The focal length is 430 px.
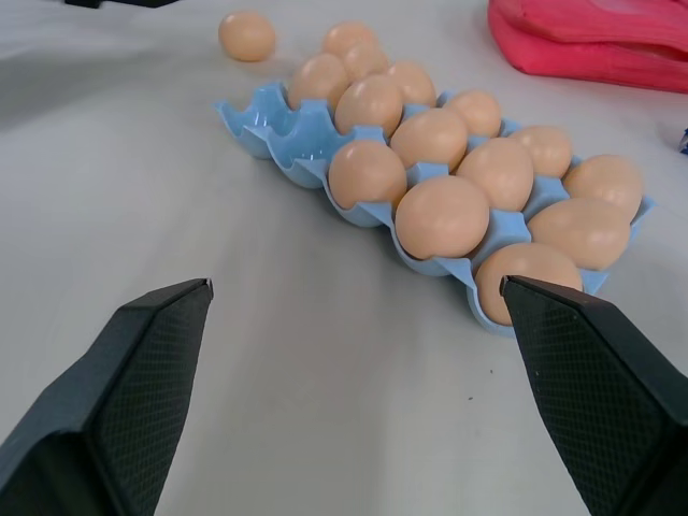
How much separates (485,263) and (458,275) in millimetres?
18

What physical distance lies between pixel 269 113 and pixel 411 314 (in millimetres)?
169

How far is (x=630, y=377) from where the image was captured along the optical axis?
6.1cm

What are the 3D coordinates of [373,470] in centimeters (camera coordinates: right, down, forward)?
(1.3, 7.8, 15.3)

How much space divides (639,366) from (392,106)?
0.740 feet

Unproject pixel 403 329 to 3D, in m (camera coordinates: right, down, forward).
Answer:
(0.030, 0.034, 0.198)

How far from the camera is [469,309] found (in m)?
0.211

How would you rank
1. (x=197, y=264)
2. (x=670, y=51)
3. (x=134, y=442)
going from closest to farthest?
1. (x=134, y=442)
2. (x=197, y=264)
3. (x=670, y=51)

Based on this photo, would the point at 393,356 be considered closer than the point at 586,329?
No

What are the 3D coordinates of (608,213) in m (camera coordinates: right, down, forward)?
(0.129, -0.021, 0.201)

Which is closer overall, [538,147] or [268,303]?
[268,303]

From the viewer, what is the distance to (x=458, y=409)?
0.173m

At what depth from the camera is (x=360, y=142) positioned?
219mm

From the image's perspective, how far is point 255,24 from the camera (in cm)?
36.3

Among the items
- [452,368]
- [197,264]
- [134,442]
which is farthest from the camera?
[197,264]

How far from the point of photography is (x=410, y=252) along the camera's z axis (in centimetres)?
20.0

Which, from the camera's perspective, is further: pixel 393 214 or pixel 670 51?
pixel 670 51

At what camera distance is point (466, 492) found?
0.490ft

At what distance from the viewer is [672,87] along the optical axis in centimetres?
42.9

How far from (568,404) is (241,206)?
207 mm

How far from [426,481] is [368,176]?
0.442ft

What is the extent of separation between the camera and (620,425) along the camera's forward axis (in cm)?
6.3

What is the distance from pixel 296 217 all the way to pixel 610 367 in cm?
19.7
